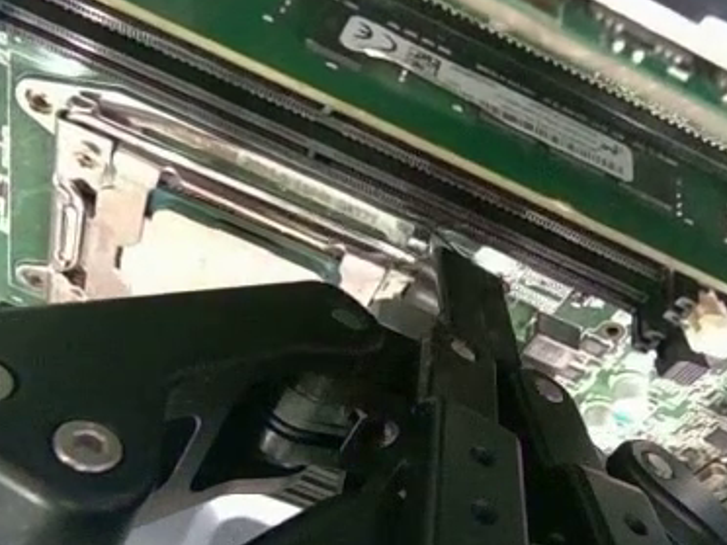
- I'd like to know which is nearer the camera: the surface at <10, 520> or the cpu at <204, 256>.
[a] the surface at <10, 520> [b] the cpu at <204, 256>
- a
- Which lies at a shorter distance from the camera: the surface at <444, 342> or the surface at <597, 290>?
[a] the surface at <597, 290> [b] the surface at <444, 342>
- b
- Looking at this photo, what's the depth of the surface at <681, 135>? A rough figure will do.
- 5 in
